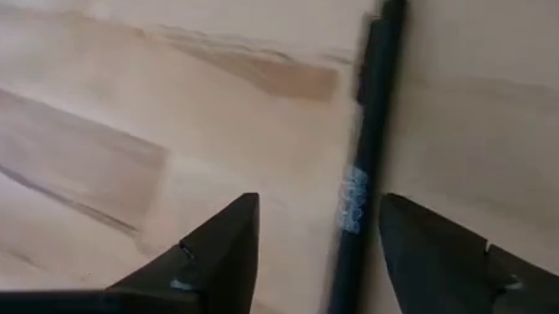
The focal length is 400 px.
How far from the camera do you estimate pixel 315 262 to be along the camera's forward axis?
0.407 feet

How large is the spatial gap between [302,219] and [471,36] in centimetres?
7.5

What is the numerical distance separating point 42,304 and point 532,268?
0.224 feet

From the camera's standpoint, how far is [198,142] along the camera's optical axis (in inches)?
6.27

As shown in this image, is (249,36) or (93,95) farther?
(93,95)

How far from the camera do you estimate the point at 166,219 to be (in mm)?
159

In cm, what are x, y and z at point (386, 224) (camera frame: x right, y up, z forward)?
(2.6, -1.6, 9.5)

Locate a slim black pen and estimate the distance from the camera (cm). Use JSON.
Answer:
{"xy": [369, 118], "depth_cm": 12.2}

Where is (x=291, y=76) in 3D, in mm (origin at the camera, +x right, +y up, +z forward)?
(4, 29, 143)

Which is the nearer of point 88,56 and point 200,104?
point 200,104

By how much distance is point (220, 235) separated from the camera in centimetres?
7.7

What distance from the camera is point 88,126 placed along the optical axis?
19.8 cm

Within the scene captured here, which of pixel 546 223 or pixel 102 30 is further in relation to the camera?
pixel 102 30

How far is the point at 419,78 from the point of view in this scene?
4.69 inches

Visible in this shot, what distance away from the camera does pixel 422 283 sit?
78mm

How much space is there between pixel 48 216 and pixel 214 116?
0.351ft

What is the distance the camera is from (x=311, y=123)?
13.5cm

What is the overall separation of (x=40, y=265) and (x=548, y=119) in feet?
0.705
